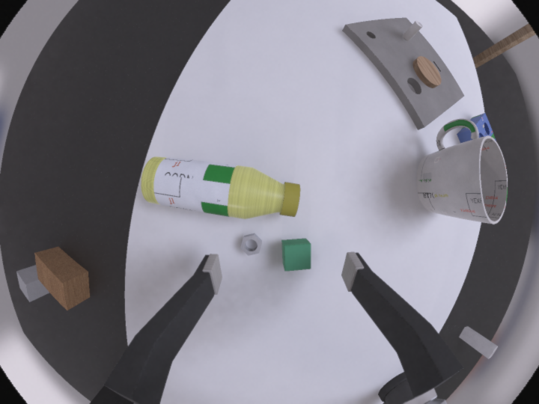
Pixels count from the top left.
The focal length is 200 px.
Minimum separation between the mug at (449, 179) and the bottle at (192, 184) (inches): 6.3 inches
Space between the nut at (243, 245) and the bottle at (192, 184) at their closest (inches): 0.8 inches
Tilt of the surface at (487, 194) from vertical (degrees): 2°
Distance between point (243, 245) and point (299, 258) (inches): 2.2 inches
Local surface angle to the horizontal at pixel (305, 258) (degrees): 0°
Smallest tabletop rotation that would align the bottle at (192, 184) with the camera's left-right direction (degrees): 9°
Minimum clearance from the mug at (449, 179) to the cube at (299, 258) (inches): 6.2 inches
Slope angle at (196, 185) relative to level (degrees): 1°
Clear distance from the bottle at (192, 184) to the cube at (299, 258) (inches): 1.0 inches
